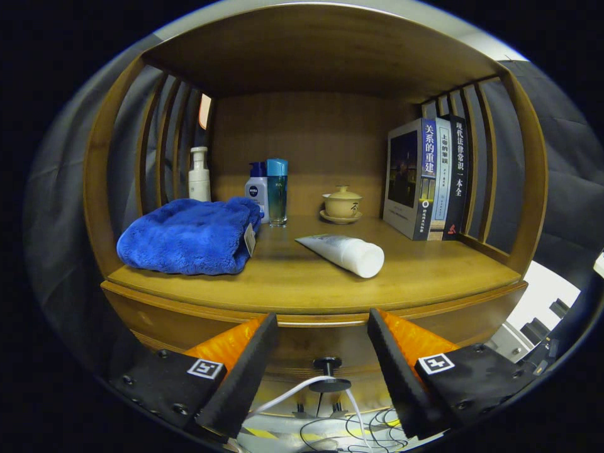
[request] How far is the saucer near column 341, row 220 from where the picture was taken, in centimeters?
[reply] Roughly 41.3 cm
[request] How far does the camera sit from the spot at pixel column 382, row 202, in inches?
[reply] Roughly 19.4 in
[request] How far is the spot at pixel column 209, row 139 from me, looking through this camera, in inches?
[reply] Roughly 17.5 in
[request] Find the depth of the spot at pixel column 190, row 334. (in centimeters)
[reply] Roughly 15.3 cm
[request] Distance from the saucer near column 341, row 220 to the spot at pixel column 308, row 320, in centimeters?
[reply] Roughly 29.6 cm
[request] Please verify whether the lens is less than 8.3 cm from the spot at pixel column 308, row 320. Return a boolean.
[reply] False
